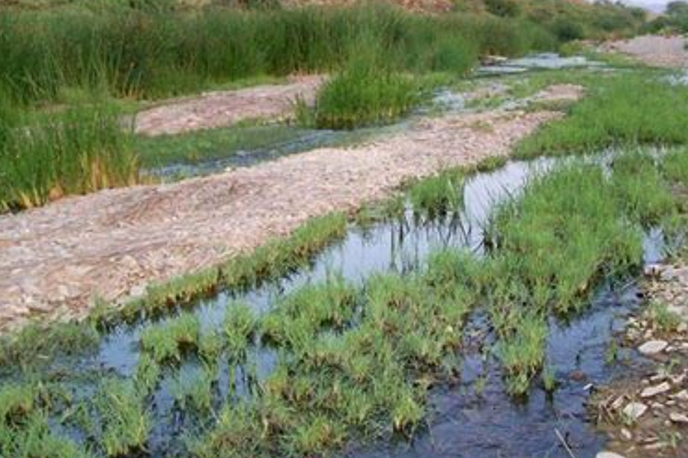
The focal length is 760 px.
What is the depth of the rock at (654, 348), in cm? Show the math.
Opposite edges: (637, 348), (667, 345)
Real span ~ 18.2 cm
Span in pixels = sqrt((667 - 637)**2 + (348 - 345)**2) = 30 px
Depth = focal length * real span / span in pixels = 760 * 18.2 / 30 = 461.1 cm
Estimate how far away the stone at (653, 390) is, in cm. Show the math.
Opposite edges: (639, 395), (671, 385)
Real span ~ 17.8 cm
Span in pixels = sqrt((671 - 639)**2 + (395 - 385)**2) = 34 px
Depth = focal length * real span / span in pixels = 760 * 17.8 / 34 = 397.9 cm
